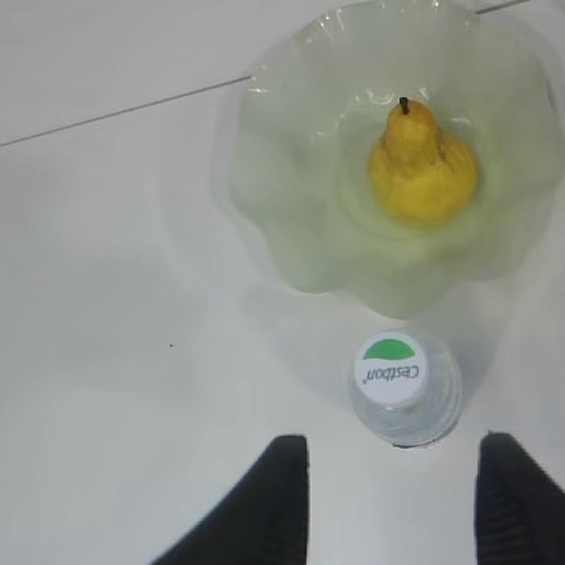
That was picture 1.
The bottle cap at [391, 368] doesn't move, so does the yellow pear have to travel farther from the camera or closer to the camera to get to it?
closer

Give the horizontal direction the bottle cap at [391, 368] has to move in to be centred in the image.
left

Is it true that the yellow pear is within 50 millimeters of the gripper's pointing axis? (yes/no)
yes

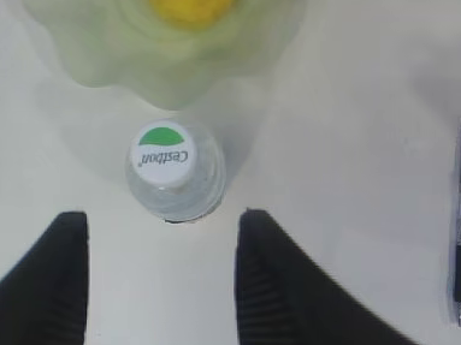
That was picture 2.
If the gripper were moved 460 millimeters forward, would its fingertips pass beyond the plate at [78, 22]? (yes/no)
yes

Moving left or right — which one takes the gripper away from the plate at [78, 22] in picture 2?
right

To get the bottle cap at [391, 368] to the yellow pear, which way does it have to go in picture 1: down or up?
up

